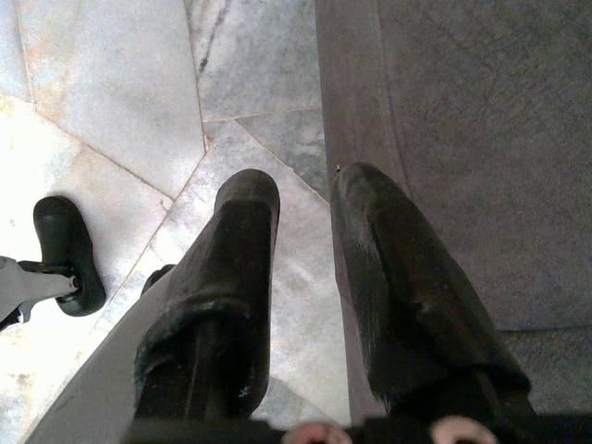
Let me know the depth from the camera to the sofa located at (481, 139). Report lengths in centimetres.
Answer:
The sofa located at (481, 139) sits about 19.1 centimeters away.
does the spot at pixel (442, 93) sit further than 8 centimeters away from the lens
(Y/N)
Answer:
Y
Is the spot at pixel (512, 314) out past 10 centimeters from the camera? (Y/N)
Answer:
Y
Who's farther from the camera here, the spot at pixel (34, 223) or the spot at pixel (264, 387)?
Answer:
The spot at pixel (34, 223) is more distant.
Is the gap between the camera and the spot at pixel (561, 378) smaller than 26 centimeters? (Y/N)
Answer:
Y
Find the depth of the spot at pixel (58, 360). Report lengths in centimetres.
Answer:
The depth is 62.7 centimeters.
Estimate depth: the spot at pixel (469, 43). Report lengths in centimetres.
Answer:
Somewhere near 18.7 centimeters.
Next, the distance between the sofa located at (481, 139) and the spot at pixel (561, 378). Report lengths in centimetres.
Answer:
Looks like 13.1 centimeters.
